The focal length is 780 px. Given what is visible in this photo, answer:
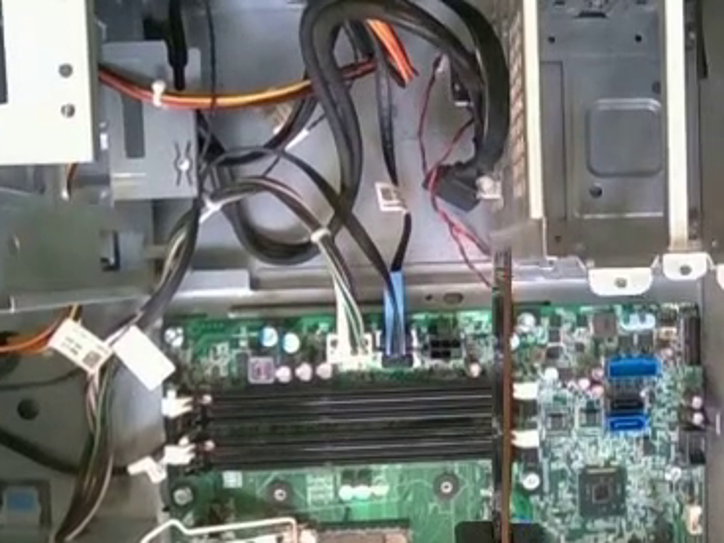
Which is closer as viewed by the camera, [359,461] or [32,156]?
[32,156]

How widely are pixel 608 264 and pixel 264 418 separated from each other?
0.189 meters

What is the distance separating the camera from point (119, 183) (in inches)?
12.27

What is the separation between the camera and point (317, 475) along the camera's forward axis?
1.151 ft

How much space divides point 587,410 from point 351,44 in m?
0.190

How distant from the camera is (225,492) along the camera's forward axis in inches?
13.90

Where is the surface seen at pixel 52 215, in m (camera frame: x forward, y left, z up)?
(0.261, 0.098, 0.018)

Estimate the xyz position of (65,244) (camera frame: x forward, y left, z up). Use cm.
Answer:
(26.8, 9.7, 0.8)

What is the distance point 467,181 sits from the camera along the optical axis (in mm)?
297

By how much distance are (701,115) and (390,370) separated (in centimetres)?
18.4

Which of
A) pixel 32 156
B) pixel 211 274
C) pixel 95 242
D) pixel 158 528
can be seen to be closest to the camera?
pixel 32 156

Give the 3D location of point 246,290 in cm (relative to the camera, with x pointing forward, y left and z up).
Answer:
(35.9, 5.1, -0.9)

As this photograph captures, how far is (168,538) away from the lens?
336 millimetres

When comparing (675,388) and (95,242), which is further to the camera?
(675,388)

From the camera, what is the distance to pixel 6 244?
232 mm

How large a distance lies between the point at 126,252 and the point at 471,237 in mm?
146

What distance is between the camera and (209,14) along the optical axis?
1.147 feet

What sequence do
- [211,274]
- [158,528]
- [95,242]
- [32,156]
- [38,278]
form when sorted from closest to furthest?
[32,156] < [38,278] < [95,242] < [158,528] < [211,274]

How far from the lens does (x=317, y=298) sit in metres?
0.358

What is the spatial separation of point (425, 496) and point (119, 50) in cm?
22.5

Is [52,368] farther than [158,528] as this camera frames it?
Yes

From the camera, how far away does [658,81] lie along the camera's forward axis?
0.354m

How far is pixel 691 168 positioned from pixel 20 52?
0.281m
